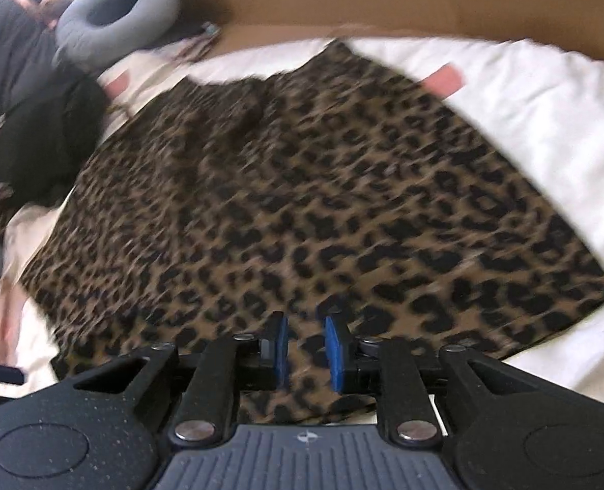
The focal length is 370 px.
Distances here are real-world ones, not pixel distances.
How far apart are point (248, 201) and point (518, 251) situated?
0.23 meters

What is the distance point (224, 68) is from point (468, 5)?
38.5 centimetres

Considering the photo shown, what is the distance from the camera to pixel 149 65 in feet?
2.05

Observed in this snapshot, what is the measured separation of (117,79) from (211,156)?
0.44 m

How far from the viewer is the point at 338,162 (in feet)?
1.12

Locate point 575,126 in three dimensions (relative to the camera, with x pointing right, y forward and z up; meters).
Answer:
(0.251, 0.264, 0.106)

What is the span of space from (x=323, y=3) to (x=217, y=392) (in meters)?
0.64

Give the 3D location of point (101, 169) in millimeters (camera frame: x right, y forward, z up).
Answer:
(-291, 479, 106)

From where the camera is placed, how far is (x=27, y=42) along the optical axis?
0.62 m

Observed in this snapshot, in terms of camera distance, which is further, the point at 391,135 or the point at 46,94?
the point at 46,94

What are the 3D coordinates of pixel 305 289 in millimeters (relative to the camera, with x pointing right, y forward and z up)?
(2, 284, -34)

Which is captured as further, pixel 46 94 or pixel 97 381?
pixel 46 94

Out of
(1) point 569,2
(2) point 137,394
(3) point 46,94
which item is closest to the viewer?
(2) point 137,394

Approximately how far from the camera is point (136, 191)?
0.45 meters

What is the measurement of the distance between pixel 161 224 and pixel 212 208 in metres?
0.08

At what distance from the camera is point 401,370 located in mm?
79

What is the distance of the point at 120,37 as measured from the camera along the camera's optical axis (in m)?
0.61

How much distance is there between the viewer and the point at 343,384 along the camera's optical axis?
0.09 m

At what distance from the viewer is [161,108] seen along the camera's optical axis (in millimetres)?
508

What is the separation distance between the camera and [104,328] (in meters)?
0.30

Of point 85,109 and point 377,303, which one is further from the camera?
point 85,109

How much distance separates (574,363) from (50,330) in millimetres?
530

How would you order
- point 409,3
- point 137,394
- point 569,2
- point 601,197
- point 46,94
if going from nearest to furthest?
1. point 137,394
2. point 601,197
3. point 569,2
4. point 409,3
5. point 46,94
